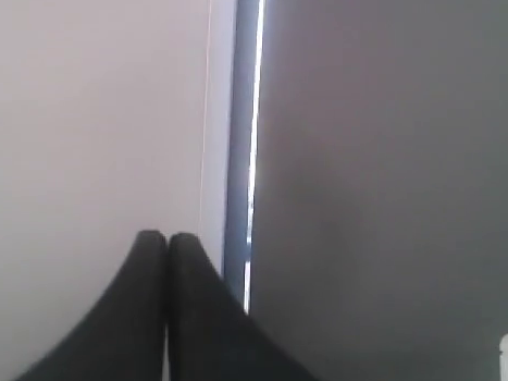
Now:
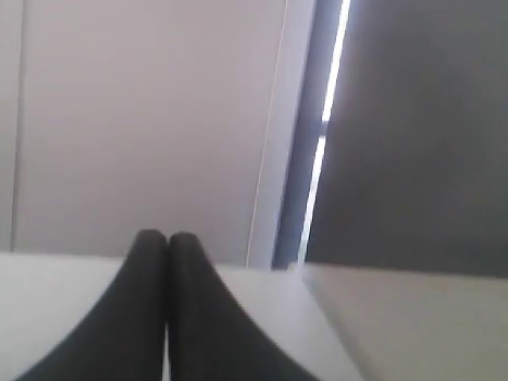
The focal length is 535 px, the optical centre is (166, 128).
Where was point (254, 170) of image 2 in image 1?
hidden
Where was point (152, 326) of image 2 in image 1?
on the gripper
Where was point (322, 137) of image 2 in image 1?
[244, 259]
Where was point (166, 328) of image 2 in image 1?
on the gripper
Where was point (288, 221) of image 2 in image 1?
hidden
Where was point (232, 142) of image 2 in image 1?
hidden
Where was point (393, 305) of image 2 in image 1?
out of view
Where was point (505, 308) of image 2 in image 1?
out of view
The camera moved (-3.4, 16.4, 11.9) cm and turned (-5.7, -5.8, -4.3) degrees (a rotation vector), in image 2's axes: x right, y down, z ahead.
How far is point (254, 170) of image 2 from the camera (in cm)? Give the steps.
Same point in image 1: hidden, so can't triangulate
Depth by eye: about 106.5 cm
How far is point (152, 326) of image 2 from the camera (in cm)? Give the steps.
Same point in image 1: it moves with the camera, so can't triangulate
Depth by eye: about 8.2 cm
